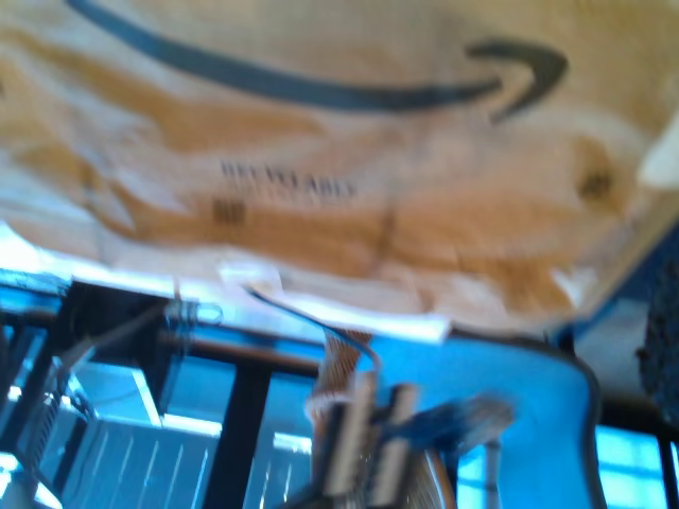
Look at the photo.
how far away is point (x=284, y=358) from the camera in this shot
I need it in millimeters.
2362
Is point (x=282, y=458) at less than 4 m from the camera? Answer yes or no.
yes
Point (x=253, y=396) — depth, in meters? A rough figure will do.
2.34
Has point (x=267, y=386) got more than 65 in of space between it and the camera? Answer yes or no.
yes
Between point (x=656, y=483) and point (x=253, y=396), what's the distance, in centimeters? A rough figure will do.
151
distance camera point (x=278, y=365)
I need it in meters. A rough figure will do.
2.40
